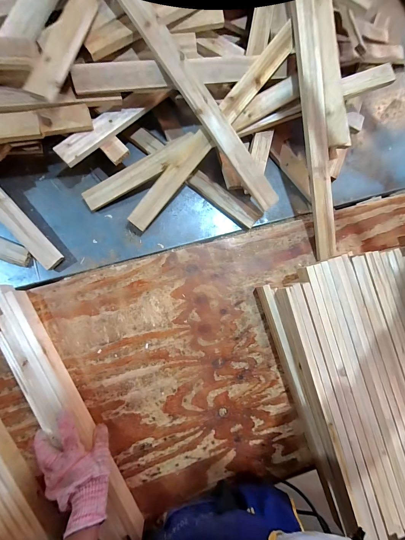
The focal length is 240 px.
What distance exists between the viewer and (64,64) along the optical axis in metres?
0.403

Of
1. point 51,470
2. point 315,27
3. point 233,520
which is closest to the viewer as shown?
point 233,520

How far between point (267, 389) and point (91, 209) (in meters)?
0.526

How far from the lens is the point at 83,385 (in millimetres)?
465

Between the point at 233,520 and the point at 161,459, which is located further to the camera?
the point at 161,459

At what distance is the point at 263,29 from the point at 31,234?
625 millimetres

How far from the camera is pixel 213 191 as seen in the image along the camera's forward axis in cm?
53.2

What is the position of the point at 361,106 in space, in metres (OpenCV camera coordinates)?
(0.398, -0.412, 0.603)

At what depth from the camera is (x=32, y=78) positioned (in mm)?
385

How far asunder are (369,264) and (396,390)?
0.239 metres

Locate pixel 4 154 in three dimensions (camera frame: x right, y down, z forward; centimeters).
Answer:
(-39.3, -23.0, 47.5)

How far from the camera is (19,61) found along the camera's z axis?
404 mm

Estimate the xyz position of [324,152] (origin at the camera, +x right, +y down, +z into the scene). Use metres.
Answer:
(0.248, -0.237, 0.485)

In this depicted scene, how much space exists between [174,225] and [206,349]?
0.275 meters

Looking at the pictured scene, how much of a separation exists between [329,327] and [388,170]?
449 mm

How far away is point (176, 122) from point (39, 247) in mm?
398

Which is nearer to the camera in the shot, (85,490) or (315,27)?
(85,490)

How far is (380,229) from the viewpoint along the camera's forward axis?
558 millimetres

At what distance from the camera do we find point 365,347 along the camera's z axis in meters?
0.448

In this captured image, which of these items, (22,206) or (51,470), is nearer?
(51,470)

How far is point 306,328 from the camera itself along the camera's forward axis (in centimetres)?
44.2

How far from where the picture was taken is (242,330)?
0.510 metres

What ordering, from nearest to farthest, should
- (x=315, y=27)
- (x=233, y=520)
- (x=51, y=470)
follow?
1. (x=233, y=520)
2. (x=51, y=470)
3. (x=315, y=27)
